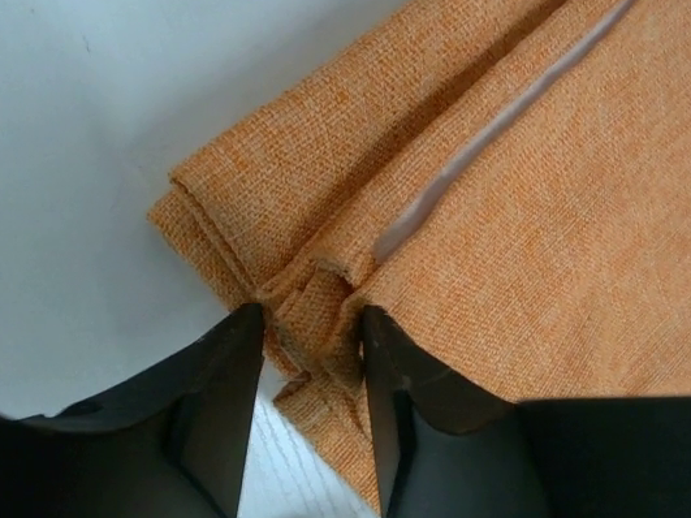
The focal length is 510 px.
Estimate how far from the lens the spot @ (545, 175) is. Use cm. Number only.
Answer: 18.9
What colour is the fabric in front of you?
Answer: The fabric is orange.
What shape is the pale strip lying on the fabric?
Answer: It is long and narrow with a rounded end.
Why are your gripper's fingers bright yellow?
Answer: They aren't yellow; they're black.
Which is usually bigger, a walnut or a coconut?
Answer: A coconut.
